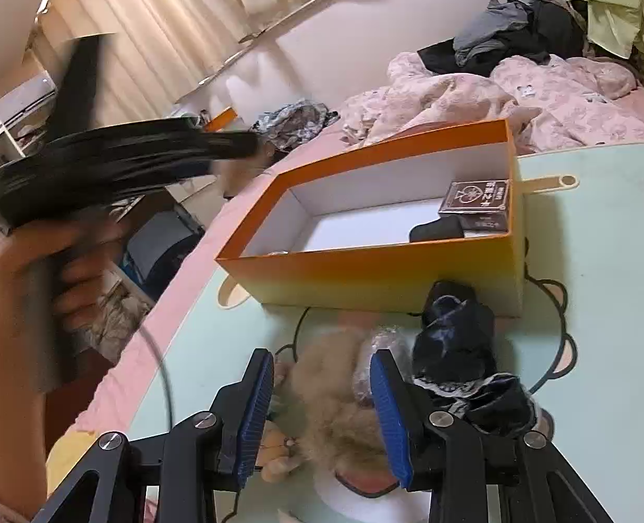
From where the picture was taken, the box at (373,271) is about 7 inches away.
The dark blue cloth at (456,339) and the box at (373,271) are 3 inches apart.
The real-world distance between pixel (406,218) and the dark card pack at (477,196) is approximately 3 inches.
With the dark card pack at (477,196) set to zero depth, pixel (268,92) sits at 50 inches.
